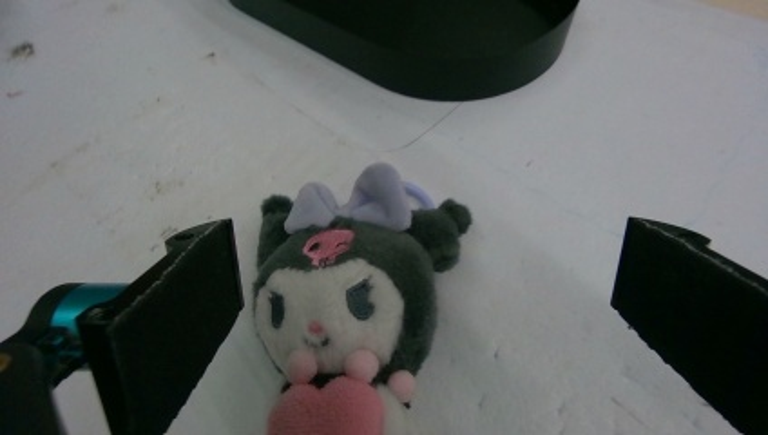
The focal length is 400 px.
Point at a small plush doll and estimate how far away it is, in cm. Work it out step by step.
Pixel: (350, 256)
Endpoints: (256, 299), (435, 299)
Apparent size = 435 − 256 = 179 px
True size ≈ 5.9 cm
Depth = focal length × true size ÷ apparent size = 400 × 5.9 ÷ 179 = 13.2 cm
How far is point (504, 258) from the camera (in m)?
0.176
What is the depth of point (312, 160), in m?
0.215
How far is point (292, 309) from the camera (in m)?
0.120
